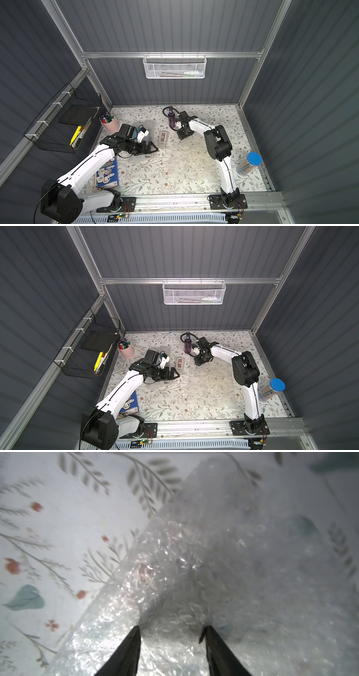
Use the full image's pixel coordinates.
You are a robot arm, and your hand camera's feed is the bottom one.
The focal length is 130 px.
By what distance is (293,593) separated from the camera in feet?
0.282

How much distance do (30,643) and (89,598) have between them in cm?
6.5

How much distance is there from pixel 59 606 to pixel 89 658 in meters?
0.047

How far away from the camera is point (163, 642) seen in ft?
0.307

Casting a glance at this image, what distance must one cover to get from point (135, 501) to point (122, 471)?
0.056 ft

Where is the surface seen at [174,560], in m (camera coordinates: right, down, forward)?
(0.000, -0.001, 0.083)

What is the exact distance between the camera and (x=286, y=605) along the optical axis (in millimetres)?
88

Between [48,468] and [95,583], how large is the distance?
7.2 centimetres

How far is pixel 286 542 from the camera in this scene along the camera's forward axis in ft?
0.261

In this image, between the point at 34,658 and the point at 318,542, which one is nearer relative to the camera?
the point at 318,542

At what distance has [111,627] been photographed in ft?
0.316

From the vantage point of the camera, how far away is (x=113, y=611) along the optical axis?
0.093m

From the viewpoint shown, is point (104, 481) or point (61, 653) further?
point (61, 653)

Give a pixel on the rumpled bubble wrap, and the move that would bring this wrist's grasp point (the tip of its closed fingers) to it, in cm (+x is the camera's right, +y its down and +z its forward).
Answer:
(194,568), offset (1.3, -4.7, -1.2)

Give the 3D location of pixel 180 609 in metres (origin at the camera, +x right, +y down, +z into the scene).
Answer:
(0.004, 0.031, 0.089)

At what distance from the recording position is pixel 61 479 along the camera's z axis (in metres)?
0.077

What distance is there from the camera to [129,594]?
0.088 m

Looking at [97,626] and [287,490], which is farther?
[97,626]
